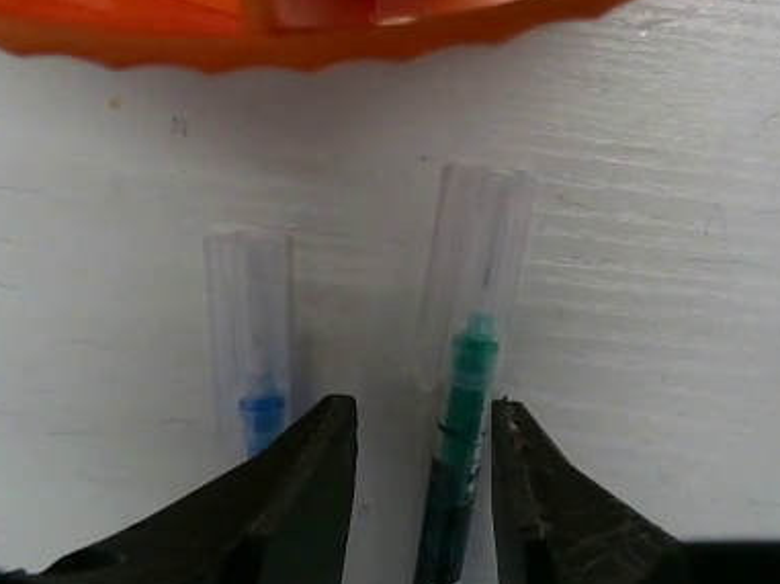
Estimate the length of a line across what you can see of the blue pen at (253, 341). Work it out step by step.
Actual span ≈ 1.5 cm
Opposite edges: (210, 342), (288, 341)
Apparent span = √((288 - 210)² + (342 - 341)²) = 78 px
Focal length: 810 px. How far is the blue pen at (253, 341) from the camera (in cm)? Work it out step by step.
Distance = focal length × actual span / apparent span = 810 × 1.5 / 78 = 15.6 cm
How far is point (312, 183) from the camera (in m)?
0.145
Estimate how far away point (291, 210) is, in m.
0.147
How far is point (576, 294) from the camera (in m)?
0.151
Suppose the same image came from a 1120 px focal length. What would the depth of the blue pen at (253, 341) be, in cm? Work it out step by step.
Distance = focal length × actual span / apparent span = 1120 × 1.5 / 78 = 21.5 cm
